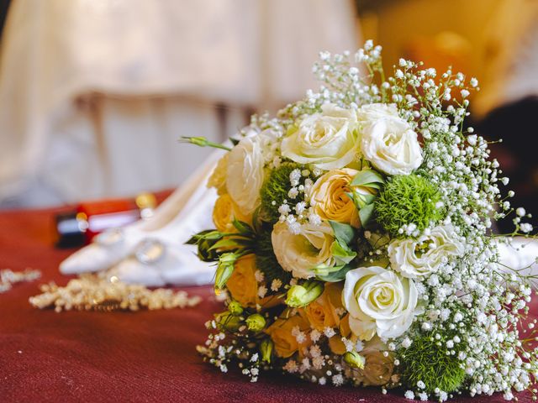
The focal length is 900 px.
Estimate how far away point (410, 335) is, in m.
0.669
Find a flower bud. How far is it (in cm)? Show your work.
Pixel: (303, 293)
Edge pixels: (286, 302), (322, 284)
Size in pixels = √((322 − 286)² + (302 − 284)²) = 40 px
Actual size ≈ 2.9 cm
Depth = focal length × actual size ÷ size in pixels = 900 × 2.9 ÷ 40 = 65.2 cm
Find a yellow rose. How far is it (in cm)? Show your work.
Pixel: (337, 196)
Edge pixels: (329, 170), (345, 222)
Size in pixels = √((345 − 329)² + (222 − 170)²) = 54 px
Actual size ≈ 4.0 cm
Depth = focal length × actual size ÷ size in pixels = 900 × 4.0 ÷ 54 = 66.7 cm
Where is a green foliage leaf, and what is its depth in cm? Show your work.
Pixel: (335, 274)
Edge pixels: (318, 279), (352, 267)
Size in pixels = √((352 − 318)² + (279 − 267)²) = 36 px
Actual size ≈ 2.6 cm
Depth = focal length × actual size ÷ size in pixels = 900 × 2.6 ÷ 36 = 65.0 cm
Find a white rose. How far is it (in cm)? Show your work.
Pixel: (324, 138)
Edge pixels: (282, 154), (356, 127)
Size in pixels = √((356 − 282)² + (154 − 127)²) = 79 px
Actual size ≈ 5.9 cm
Depth = focal length × actual size ÷ size in pixels = 900 × 5.9 ÷ 79 = 67.2 cm
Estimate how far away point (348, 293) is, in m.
0.642
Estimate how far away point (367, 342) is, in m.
0.674
